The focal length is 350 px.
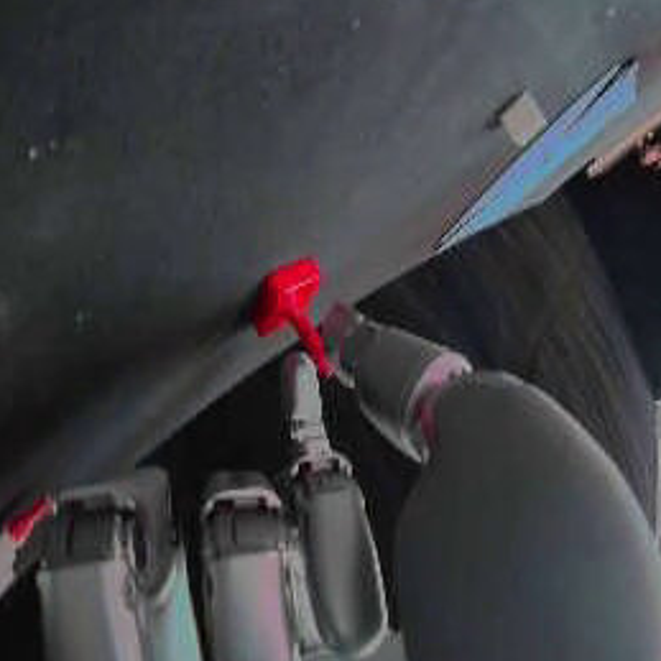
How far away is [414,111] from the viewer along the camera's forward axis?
3.94 inches

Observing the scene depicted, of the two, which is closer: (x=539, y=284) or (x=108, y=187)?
(x=108, y=187)

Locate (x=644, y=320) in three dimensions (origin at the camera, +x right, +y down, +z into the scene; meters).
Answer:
(2.224, -0.204, 1.837)

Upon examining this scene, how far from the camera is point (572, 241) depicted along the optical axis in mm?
1787

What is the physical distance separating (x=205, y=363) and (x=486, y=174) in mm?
194

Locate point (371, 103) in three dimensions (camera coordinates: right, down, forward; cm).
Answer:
(0.9, -4.8, 8.5)

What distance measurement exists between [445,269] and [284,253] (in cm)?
96.7

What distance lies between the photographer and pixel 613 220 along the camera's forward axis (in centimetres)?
189.7

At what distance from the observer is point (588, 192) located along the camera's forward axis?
78.70 inches

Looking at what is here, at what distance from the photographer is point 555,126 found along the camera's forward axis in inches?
7.91

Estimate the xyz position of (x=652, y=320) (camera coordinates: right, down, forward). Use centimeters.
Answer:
(226.3, -21.1, 179.3)

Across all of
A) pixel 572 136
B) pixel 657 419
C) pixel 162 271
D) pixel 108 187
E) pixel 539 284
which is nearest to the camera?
pixel 108 187

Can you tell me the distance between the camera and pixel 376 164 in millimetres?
115

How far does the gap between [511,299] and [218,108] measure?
1.27 metres

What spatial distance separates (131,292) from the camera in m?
0.07

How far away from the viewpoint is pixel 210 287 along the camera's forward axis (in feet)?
0.33

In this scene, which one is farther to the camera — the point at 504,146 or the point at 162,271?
the point at 504,146

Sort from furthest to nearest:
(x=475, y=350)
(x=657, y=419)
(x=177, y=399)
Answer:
(x=657, y=419), (x=475, y=350), (x=177, y=399)

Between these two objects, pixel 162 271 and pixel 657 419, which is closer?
pixel 162 271

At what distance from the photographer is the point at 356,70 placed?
0.234 ft

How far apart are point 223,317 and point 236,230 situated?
40 mm

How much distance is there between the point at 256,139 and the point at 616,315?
2.57m
